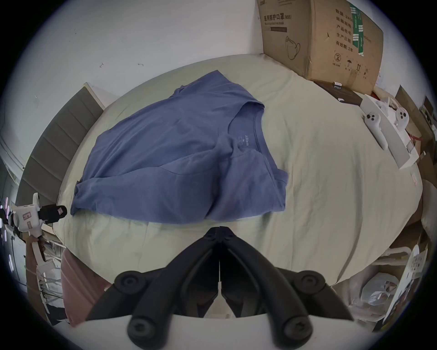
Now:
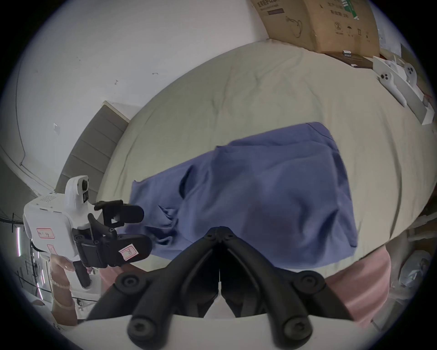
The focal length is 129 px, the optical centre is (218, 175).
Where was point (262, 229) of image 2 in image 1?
hidden
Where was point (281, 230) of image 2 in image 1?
hidden
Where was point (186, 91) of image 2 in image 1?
[163, 91]
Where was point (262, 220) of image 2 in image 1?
hidden
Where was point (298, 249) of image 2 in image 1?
hidden
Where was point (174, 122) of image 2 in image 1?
[141, 125]
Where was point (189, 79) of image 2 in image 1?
[170, 79]
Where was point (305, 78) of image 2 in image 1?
[284, 105]
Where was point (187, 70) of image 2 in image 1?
[172, 67]
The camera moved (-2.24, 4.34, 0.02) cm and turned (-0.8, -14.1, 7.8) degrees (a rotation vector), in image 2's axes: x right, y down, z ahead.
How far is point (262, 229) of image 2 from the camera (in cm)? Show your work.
In image 1: hidden, so can't triangulate
Depth by eye ≈ 13.2 cm
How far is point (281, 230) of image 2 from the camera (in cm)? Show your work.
In image 1: hidden, so can't triangulate
Depth by eye ≈ 12.5 cm
